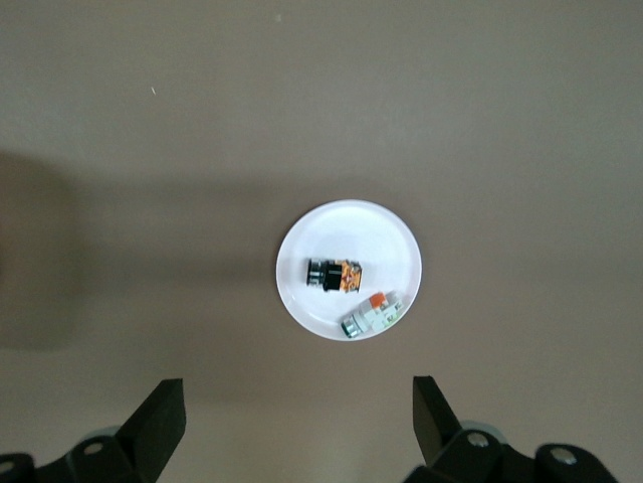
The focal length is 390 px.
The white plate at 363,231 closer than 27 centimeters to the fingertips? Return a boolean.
False
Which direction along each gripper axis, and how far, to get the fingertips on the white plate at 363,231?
Right 6.4 centimeters; up 3.5 centimeters; forward 33.4 centimeters
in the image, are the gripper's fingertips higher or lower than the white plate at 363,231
Lower
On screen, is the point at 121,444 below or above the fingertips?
Below
